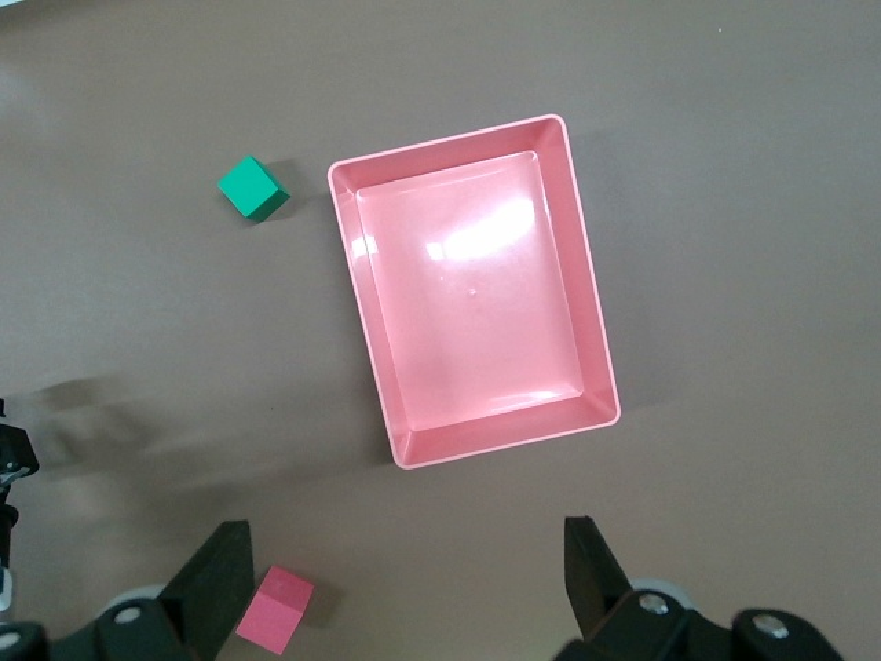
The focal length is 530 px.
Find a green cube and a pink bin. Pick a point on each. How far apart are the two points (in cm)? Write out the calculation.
Green cube: pixel (255, 189), depth ~ 57.6 cm
Pink bin: pixel (588, 284), depth ~ 54.5 cm
Difference across the image ~ 36.8 cm
Depth difference = 57.6 - 54.5 = 3.1 cm
Distance = sqrt(difference across the image**2 + depth difference**2) = sqrt(36.8**2 + 3.1**2) = 36.9 cm
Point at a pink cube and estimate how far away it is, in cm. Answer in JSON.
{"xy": [276, 610], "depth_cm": 60.5}
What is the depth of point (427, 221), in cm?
62.4
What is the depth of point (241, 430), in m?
0.65
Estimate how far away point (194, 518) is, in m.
0.66
